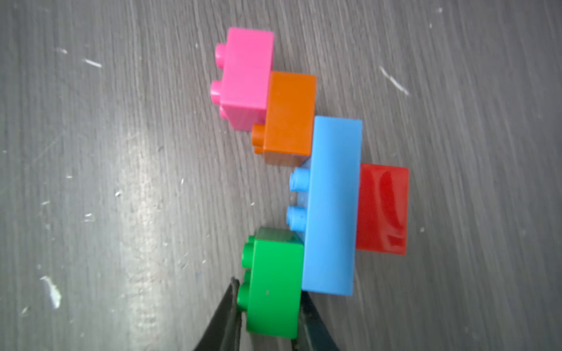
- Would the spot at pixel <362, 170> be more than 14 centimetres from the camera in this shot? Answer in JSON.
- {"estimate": false}
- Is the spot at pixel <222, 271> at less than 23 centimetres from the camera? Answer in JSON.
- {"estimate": true}
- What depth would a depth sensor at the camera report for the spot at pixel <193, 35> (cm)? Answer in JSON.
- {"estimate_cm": 11.4}
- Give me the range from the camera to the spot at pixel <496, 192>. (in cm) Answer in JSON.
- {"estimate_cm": 11.5}
